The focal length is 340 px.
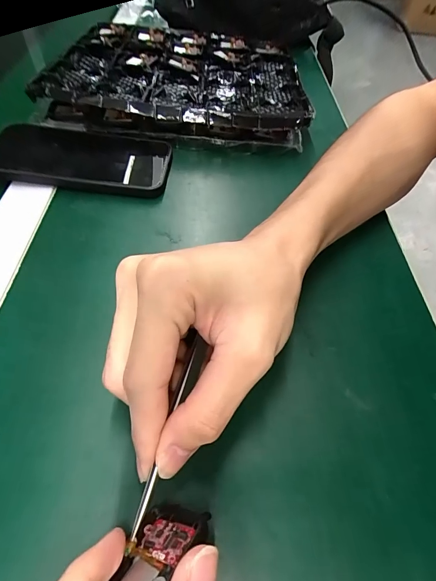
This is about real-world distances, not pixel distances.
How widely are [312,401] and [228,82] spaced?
37.5 cm

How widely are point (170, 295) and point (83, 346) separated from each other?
5.40 inches

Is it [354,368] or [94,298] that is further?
[94,298]

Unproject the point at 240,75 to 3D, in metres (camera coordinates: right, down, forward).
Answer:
(0.027, -0.266, 0.417)

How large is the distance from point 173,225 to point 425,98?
10.21 inches

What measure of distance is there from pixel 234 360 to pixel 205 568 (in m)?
0.076

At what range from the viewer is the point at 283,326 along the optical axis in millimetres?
170

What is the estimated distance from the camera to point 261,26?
469 mm

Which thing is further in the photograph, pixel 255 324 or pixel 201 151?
pixel 201 151

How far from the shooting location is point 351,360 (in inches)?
8.59

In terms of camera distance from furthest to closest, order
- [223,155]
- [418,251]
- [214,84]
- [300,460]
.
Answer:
[418,251] > [214,84] > [223,155] > [300,460]

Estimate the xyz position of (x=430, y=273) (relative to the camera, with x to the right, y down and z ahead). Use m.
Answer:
(0.796, -0.065, 1.262)

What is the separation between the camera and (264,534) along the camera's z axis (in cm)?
16.2

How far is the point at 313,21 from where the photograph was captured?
50.5 centimetres

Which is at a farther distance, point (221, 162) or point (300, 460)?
point (221, 162)

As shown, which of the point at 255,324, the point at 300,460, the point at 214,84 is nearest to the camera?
the point at 255,324

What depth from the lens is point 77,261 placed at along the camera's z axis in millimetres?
257

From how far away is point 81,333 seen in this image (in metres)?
0.248

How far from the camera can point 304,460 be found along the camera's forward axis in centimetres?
18.1

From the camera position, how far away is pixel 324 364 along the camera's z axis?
0.214 metres

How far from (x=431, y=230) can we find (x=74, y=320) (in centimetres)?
145.0

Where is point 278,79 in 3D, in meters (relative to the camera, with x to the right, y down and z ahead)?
(0.074, -0.258, 0.411)

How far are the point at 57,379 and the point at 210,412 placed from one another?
0.151m
